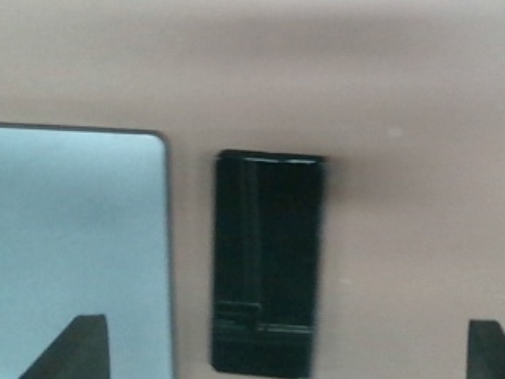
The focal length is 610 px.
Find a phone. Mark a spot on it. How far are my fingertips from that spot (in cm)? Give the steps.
Where the fingertips would meet: pixel (295, 333), depth ≈ 16.4 cm
Phone: pixel (267, 264), depth ≈ 40.3 cm
Forward = object depth - fingertip depth = 40.3 - 16.4 = 23.9 cm
Right of the fingertips ≈ -3.4 cm
Down from the fingertips ≈ 4.1 cm
Total distance = sqrt(forward^2 + right^2 + down^2) = sqrt(23.9^2 + (-3.4)^2 + 4.1^2) = 24.5 cm
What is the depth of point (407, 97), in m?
0.381
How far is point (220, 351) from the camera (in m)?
0.418
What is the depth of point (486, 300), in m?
0.412
